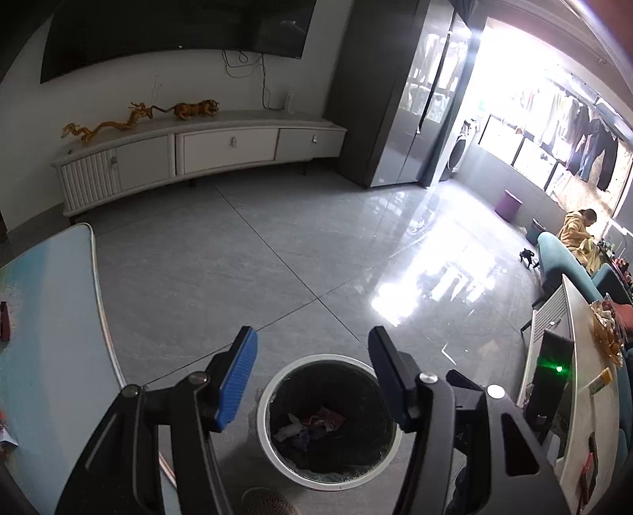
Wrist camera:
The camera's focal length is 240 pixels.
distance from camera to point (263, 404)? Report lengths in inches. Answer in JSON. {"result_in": 13.2}
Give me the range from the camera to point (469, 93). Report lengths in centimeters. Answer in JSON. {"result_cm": 157.2}
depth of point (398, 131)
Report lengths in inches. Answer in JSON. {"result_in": 56.6}
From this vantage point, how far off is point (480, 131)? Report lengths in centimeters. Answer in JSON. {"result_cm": 257.1}
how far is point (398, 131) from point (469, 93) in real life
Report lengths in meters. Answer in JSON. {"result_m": 1.249}
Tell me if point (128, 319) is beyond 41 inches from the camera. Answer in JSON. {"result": false}
